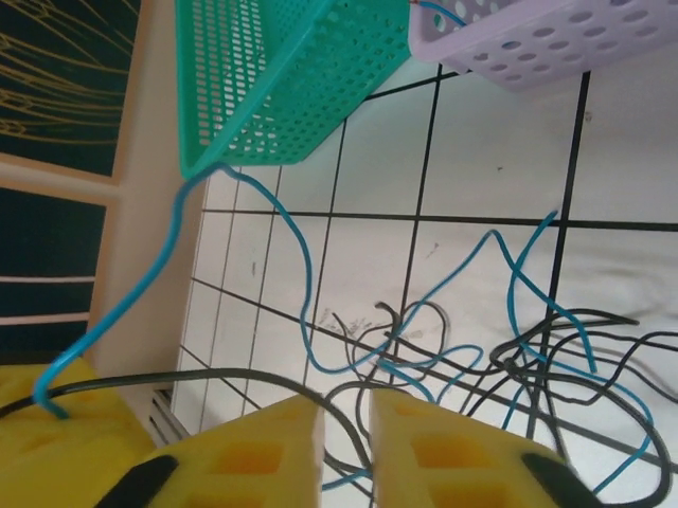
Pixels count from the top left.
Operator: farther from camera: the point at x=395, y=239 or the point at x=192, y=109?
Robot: the point at x=192, y=109
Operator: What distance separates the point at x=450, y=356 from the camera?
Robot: 25.9 cm
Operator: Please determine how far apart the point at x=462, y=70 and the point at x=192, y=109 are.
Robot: 27.5 cm
